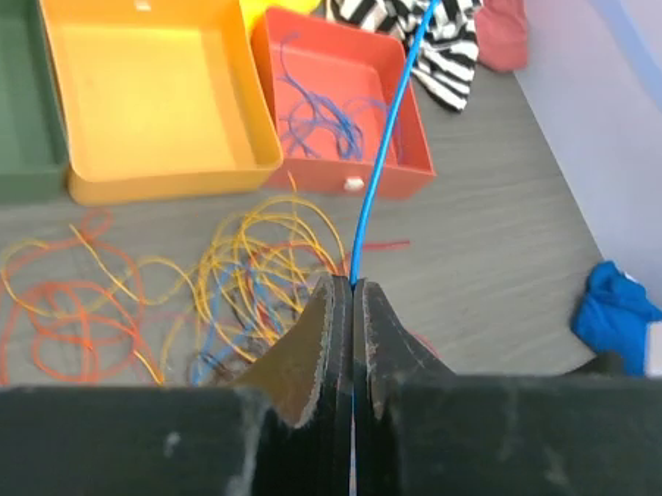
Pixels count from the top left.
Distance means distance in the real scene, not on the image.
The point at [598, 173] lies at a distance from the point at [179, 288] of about 65 centimeters.
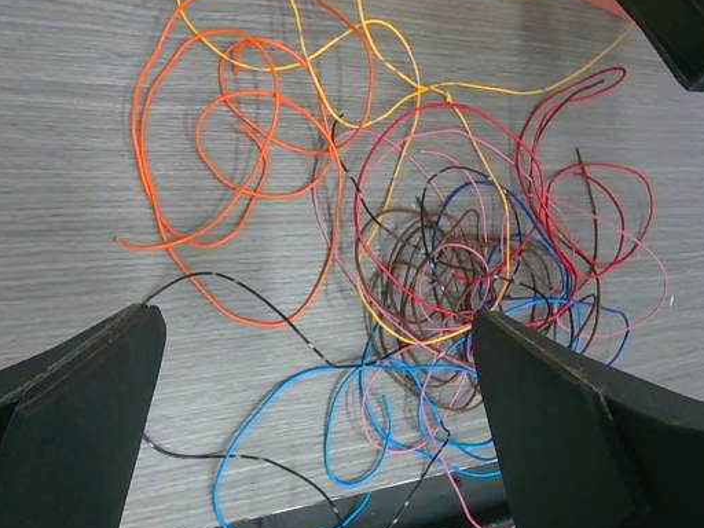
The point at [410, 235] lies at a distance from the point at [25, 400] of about 27 centimeters.
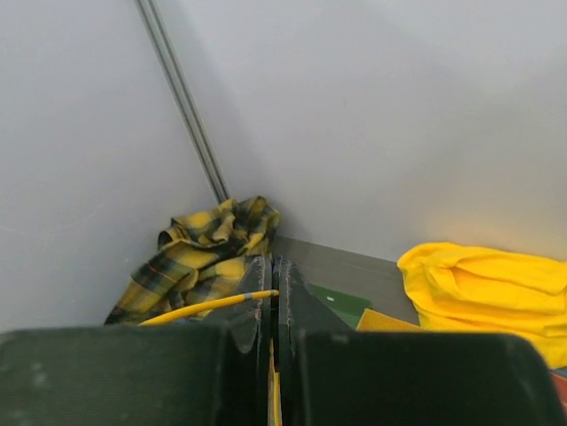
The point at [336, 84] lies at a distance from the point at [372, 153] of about 14 centimeters.
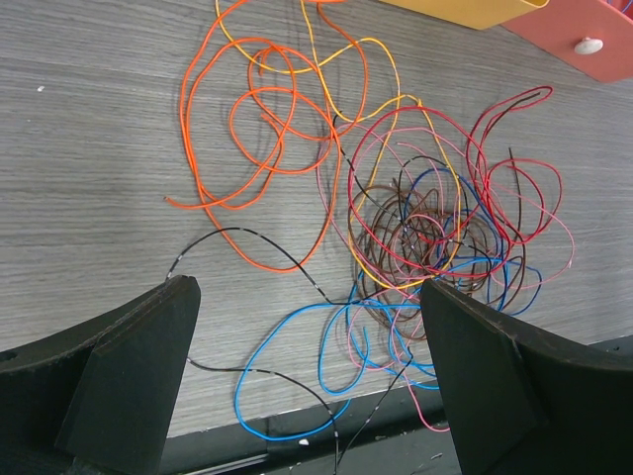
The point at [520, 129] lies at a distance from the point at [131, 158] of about 34 centimeters.
